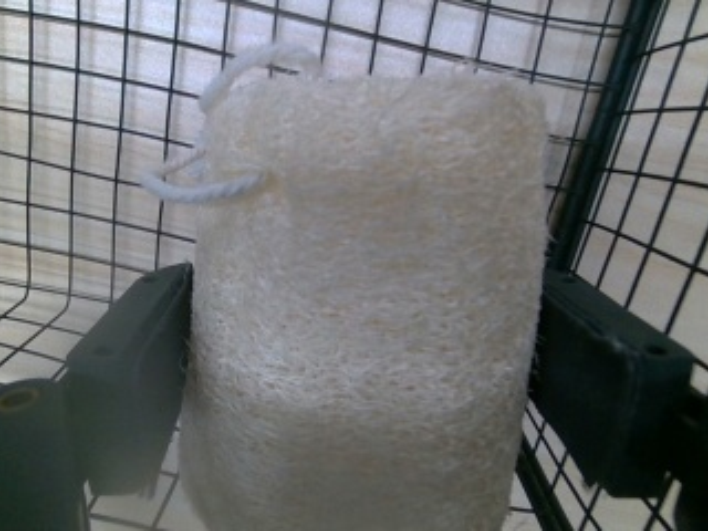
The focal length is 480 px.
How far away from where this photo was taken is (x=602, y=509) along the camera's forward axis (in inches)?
6.18

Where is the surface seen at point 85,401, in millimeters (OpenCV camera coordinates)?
(-37, 19, 63)

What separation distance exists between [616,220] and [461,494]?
3.44 inches

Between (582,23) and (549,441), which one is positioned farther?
(549,441)

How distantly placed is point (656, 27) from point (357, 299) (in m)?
0.103

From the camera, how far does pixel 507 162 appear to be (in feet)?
0.222

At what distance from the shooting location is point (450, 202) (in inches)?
2.60

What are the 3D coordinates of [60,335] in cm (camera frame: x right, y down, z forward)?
(-9.4, 2.2, 14.5)

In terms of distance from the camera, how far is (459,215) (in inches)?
2.63

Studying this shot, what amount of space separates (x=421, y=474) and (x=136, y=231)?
0.340 feet

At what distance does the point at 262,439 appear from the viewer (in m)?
0.074

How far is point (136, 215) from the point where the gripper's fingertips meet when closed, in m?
0.068

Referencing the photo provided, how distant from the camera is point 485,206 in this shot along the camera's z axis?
6.8 cm

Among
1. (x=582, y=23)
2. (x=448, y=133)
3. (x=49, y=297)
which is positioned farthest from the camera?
(x=49, y=297)

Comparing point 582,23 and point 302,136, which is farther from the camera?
point 582,23

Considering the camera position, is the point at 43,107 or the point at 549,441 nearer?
the point at 43,107

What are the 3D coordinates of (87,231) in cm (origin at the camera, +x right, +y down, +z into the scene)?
(-7.9, -1.0, 13.5)

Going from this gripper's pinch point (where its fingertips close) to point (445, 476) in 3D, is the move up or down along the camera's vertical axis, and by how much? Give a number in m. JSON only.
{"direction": "down", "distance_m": 0.026}

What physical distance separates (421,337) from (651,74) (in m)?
0.097

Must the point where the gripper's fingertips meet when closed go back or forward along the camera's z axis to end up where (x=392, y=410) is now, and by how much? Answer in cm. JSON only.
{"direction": "back", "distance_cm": 4.1}

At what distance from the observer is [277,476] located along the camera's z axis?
2.93 inches

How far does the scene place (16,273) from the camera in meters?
0.139

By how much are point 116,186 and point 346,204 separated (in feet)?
0.312

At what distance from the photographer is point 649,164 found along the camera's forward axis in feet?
0.418

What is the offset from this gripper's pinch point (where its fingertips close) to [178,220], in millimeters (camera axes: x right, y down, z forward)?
(-48, -19, 21)

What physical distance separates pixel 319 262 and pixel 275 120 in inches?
0.80

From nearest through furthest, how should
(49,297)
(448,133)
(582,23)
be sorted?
(448,133)
(582,23)
(49,297)
